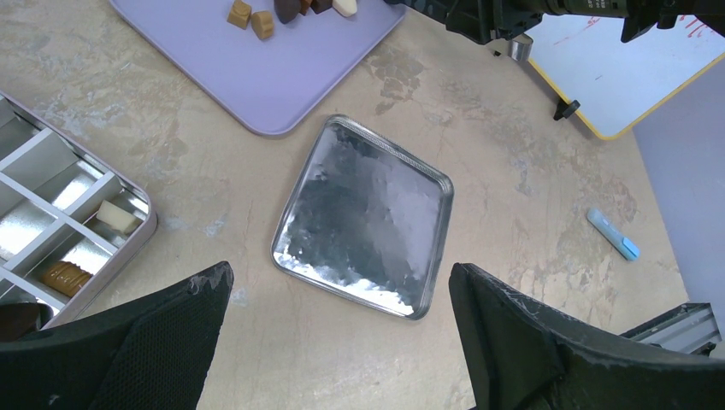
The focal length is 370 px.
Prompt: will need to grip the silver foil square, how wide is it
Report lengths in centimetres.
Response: about 19.1 cm

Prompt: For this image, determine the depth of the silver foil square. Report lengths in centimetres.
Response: about 40.7 cm

